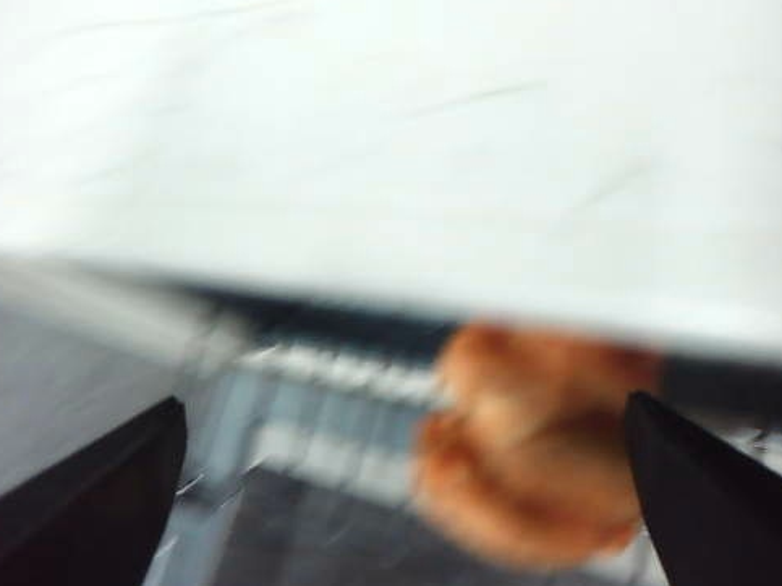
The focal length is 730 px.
The golden-orange bread near (518, 533) lies at roughly 15.8 cm from the camera.
The TCP, moving up or down in the tool frame to center on the golden-orange bread near (518, 533), needs to go 4.3 cm down.
With respect to the gripper tips, the lateral displacement of the golden-orange bread near (518, 533) is 2.4 cm right.
